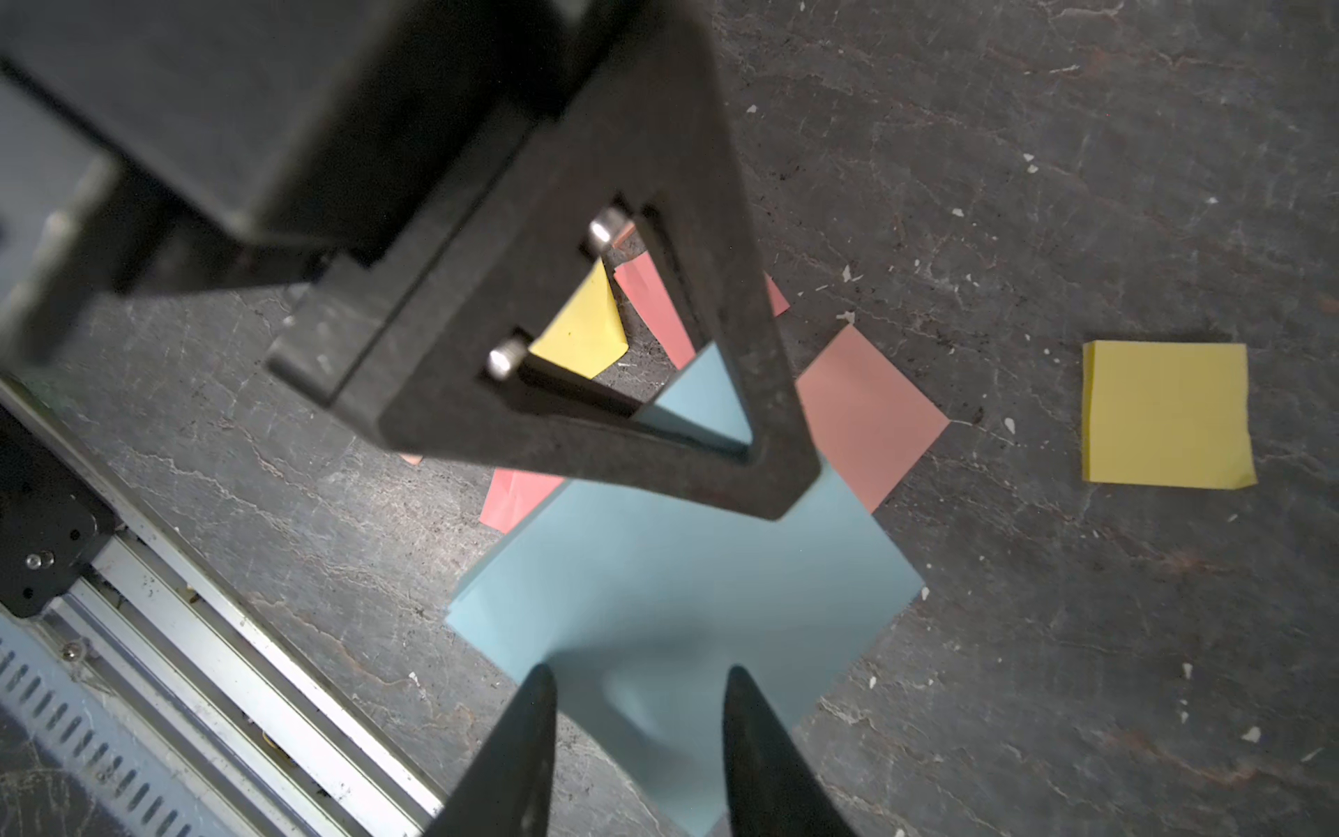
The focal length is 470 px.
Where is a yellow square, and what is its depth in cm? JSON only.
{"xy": [1164, 393], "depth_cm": 27.2}
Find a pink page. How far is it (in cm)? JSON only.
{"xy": [876, 425], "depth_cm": 27.0}
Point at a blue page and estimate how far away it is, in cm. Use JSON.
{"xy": [634, 588], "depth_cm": 9.9}
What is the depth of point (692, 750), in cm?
11.1
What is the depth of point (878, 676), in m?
0.275
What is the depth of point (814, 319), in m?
0.285
